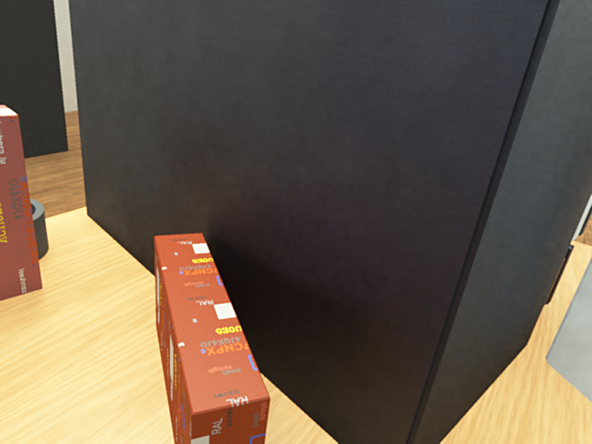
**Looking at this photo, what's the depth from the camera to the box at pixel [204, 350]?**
About 24.7 centimetres

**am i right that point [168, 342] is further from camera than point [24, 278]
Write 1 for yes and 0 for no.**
0

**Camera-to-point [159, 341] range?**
About 36.9 centimetres

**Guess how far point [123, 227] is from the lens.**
About 50.5 centimetres

